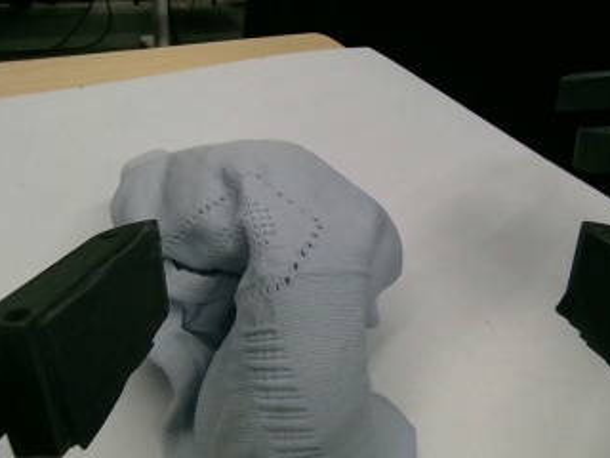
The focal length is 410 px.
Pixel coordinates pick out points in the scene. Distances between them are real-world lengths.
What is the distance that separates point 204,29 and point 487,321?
2016 mm

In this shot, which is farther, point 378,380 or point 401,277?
point 401,277

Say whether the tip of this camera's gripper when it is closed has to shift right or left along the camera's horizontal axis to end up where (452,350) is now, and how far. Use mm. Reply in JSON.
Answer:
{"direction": "right", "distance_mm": 74}

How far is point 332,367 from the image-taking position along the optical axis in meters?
0.143

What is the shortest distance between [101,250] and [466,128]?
472mm

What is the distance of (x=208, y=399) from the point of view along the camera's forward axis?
0.565 feet

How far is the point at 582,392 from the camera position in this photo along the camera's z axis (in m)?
0.250

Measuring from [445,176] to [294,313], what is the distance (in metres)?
0.294

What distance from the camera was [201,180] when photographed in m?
0.201

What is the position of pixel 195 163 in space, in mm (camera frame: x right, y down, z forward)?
(-55, -34, 215)

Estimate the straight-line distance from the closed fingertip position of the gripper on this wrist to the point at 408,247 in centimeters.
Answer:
21.0

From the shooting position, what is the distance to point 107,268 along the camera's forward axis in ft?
0.241

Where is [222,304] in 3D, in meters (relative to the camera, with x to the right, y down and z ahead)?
(-0.041, 0.038, 0.209)

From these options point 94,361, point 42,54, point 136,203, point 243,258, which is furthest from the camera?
point 42,54

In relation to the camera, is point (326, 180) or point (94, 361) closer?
point (94, 361)

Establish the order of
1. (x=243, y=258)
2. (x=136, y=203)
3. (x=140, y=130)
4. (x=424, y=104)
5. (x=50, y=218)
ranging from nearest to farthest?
(x=243, y=258) < (x=136, y=203) < (x=50, y=218) < (x=140, y=130) < (x=424, y=104)

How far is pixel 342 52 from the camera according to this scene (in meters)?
0.551

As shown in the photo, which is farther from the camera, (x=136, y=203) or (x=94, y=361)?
(x=136, y=203)

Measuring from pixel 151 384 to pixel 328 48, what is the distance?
1.700 feet

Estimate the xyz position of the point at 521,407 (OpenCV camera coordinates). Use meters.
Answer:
(0.128, 0.106, 0.235)

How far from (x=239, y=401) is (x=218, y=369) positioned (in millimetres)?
34

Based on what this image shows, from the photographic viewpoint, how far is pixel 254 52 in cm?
52.0

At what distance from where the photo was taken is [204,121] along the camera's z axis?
370 millimetres

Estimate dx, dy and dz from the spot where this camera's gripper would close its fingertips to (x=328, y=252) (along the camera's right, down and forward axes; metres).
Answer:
(-0.009, 0.003, 0.051)

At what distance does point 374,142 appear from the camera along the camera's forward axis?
40.6 centimetres

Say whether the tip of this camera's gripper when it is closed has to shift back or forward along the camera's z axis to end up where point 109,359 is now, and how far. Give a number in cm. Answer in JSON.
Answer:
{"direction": "back", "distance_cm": 3.8}

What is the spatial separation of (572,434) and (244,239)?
0.222m
